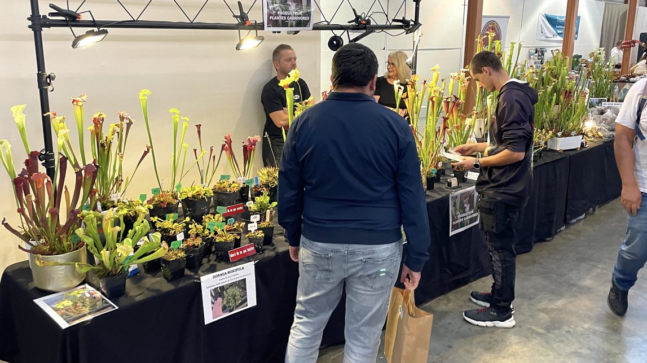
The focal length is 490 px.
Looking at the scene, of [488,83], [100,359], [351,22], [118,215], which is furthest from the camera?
[351,22]

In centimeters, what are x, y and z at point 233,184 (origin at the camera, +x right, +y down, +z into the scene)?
(-45, 1, 251)

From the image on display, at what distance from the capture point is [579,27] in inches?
403

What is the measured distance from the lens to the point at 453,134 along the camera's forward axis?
11.3 feet

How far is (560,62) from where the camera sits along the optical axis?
4248 mm

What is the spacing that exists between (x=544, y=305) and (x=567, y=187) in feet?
4.81

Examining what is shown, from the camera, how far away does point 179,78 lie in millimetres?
3379

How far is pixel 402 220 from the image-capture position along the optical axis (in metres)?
1.78

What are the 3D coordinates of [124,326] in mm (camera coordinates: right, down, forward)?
(-678, 492, 1687)

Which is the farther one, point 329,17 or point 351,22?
point 329,17

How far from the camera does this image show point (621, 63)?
9992 mm

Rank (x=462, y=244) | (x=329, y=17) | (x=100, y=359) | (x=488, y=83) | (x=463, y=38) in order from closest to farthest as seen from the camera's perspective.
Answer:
(x=100, y=359)
(x=488, y=83)
(x=462, y=244)
(x=329, y=17)
(x=463, y=38)

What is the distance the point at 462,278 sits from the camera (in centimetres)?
317

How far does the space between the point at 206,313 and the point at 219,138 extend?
199cm

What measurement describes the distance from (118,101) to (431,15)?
453 centimetres

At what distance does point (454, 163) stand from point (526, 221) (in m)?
1.14

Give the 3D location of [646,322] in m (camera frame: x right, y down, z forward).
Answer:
(1.85, 0.81, 2.83)

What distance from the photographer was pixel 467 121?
11.2 ft

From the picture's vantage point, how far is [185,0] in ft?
10.9

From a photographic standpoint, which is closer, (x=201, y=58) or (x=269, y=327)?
(x=269, y=327)

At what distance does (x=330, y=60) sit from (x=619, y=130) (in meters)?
3.65

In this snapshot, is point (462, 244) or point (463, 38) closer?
point (462, 244)

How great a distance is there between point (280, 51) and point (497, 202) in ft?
6.38
